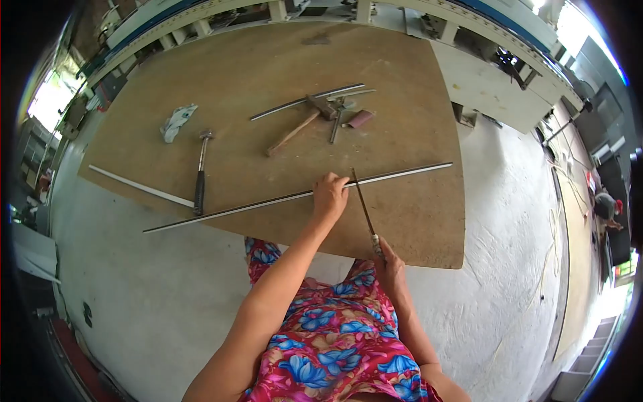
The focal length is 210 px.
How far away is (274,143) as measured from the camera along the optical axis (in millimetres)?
563

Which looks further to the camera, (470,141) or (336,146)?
(470,141)

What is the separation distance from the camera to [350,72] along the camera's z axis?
0.666 meters

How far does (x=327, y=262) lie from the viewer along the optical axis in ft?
3.240

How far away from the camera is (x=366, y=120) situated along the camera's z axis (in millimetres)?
590

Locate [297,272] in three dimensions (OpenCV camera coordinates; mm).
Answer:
(-57, 130, 368)

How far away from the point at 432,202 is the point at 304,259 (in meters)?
0.380

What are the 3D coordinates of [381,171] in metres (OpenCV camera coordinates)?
(0.146, -0.083, 0.549)

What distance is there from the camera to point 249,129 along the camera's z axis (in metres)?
0.581

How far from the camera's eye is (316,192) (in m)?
0.477

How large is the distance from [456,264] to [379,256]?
0.240m

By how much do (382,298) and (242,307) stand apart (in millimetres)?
345

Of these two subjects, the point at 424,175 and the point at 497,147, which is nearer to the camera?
the point at 424,175

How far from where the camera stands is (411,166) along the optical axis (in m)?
0.551

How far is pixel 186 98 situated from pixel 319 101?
58.0 centimetres

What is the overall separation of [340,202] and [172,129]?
66.4 cm

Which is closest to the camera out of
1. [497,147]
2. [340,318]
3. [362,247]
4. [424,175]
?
[340,318]

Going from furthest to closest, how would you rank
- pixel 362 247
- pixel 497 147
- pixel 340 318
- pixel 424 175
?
pixel 497 147, pixel 424 175, pixel 362 247, pixel 340 318

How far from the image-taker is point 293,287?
357mm

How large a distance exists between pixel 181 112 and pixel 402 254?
0.879 meters

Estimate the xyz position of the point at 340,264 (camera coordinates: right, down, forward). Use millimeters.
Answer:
(59, 304, 974)

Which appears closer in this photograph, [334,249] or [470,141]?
[334,249]

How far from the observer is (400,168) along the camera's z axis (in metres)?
0.551
